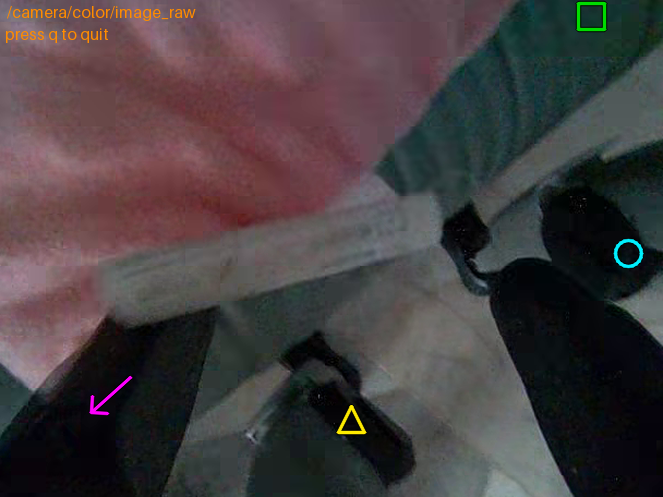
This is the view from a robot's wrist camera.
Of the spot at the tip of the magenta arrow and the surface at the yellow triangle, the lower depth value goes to the spot at the tip of the magenta arrow.
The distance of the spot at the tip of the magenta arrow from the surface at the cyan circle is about 331 mm.
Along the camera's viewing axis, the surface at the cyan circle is 295 mm out.
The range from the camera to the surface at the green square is 188 mm.
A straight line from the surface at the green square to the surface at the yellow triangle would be 253 mm long.
